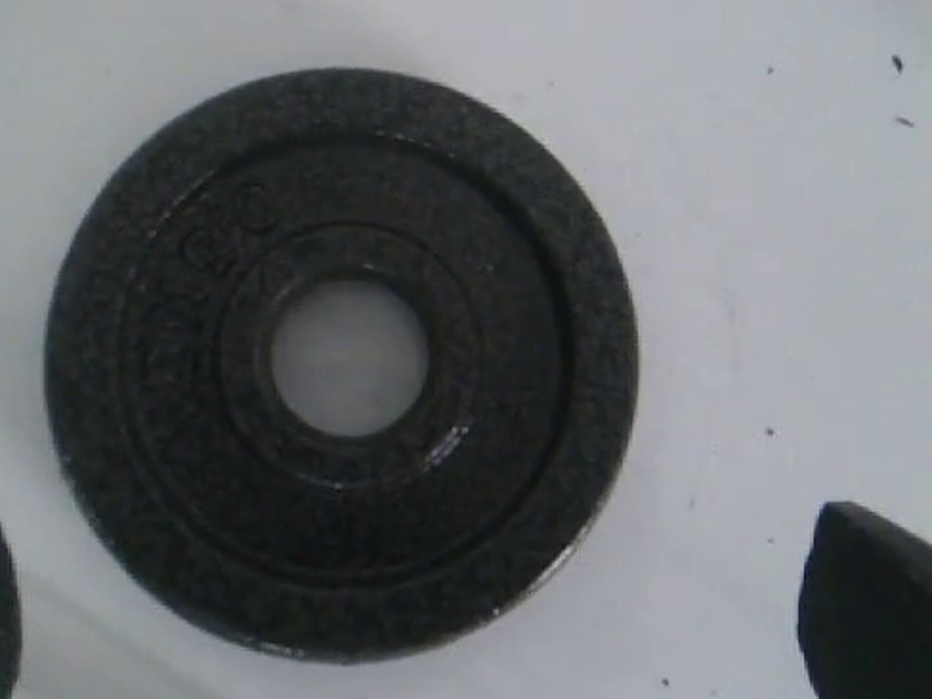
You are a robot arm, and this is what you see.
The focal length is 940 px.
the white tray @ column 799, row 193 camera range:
16.8 cm
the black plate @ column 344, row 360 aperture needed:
9.0 cm
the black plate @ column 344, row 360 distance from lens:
15.3 cm
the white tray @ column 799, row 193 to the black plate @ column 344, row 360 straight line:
8.6 cm
